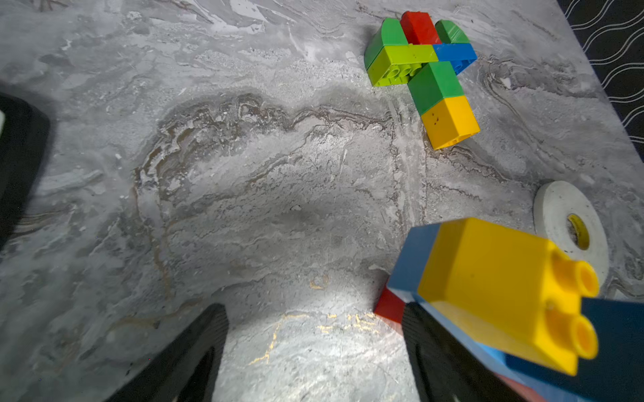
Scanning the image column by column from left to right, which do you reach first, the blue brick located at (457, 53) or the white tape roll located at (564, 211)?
The blue brick.

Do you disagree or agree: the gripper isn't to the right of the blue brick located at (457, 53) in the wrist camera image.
Agree.

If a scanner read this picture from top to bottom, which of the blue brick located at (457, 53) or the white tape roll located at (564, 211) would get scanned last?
The white tape roll.

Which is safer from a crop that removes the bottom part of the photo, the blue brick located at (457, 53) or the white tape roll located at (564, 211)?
The blue brick.

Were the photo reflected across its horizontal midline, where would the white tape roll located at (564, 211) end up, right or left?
Right.

